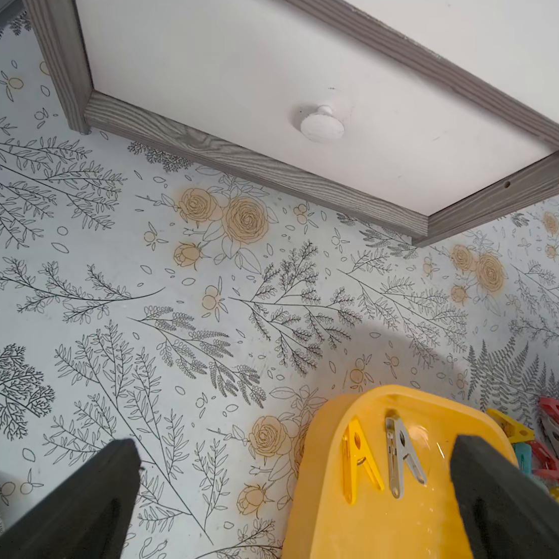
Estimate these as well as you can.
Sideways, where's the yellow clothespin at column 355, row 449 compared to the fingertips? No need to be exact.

I'd say 5 cm right.

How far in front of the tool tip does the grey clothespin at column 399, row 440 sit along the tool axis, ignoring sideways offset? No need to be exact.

13 cm in the pointing direction.

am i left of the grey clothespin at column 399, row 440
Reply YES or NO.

YES

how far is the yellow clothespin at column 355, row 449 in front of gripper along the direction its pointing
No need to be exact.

About 11 cm along the axis.

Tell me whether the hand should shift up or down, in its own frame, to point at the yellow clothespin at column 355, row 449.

The gripper should go down.

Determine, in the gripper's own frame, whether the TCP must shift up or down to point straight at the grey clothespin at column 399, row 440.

Shift down.

